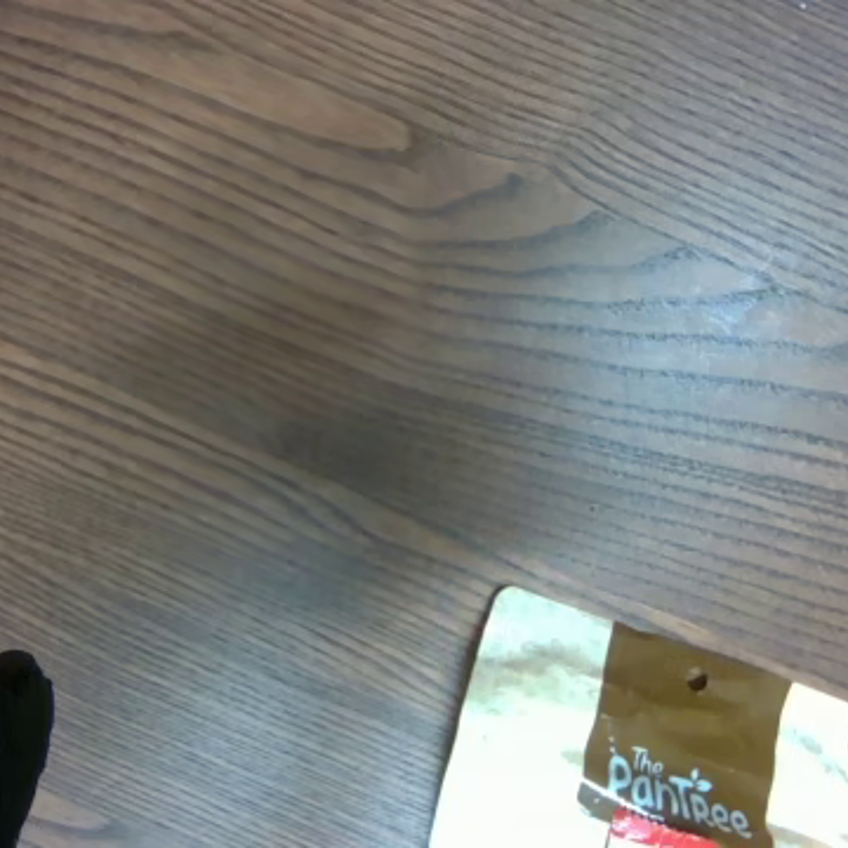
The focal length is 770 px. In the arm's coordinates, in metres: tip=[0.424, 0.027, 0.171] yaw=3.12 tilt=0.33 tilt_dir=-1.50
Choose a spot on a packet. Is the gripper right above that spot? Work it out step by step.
Packet: at (639, 743)
Where the gripper would land: (456, 461)
Gap right in the picture ≈ 0.065 m
Gap up in the picture ≈ -0.096 m
Picture right, in the arm's axes = (cos(yaw), sin(yaw)) = (cos(3.12), sin(3.12)) = (-1.000, 0.022)
Picture up, in the arm's axes = (-sin(yaw), cos(yaw)) = (-0.022, -1.000)
Move = gap right * picture right + gap up * picture up = 0.065 * (-1.000, 0.022) + (-0.096) * (-0.022, -1.000) = (-0.063, 0.097) m
Target = tip + move = (0.424, 0.027) + (-0.063, 0.097) = (0.361, 0.124) m
Distance to move = sqrt((-0.063)^2 + 0.097^2) = 0.116 m
Lined up (within 0.02 m)? 0.116 >= 0.02, so no
